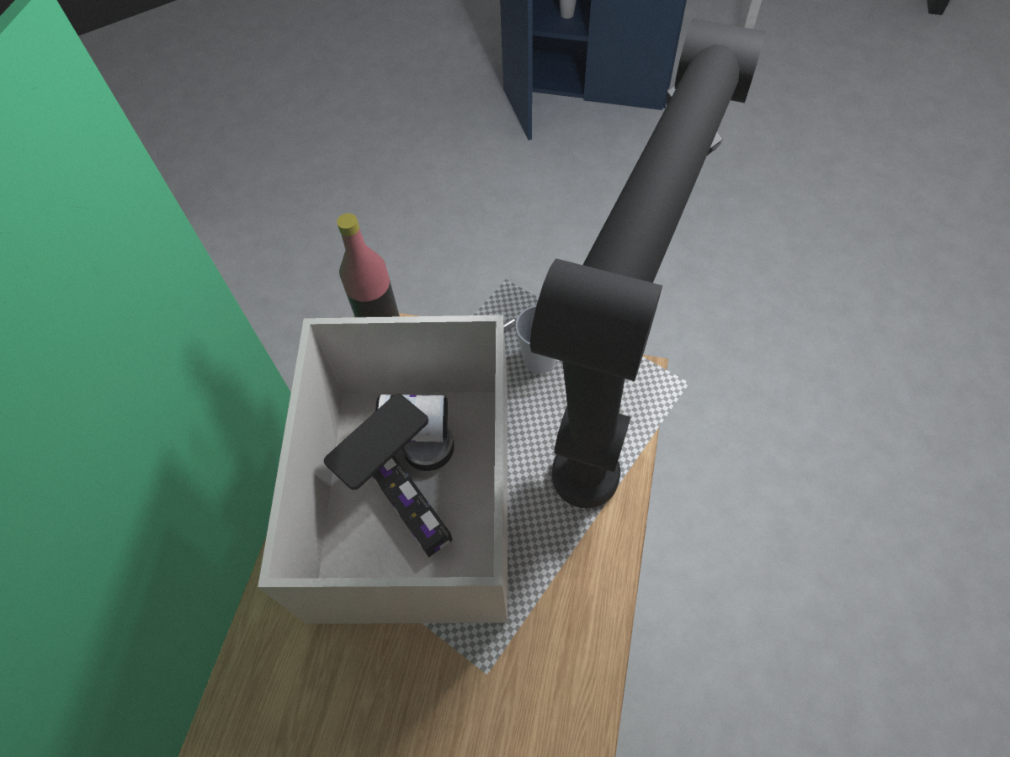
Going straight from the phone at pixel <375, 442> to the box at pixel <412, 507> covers 12.2 centimeters.
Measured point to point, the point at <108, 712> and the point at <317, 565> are 56.5 centimeters apart.
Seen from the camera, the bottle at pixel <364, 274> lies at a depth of 113.6 centimeters.
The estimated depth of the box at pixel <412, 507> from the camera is 111.3 centimeters.
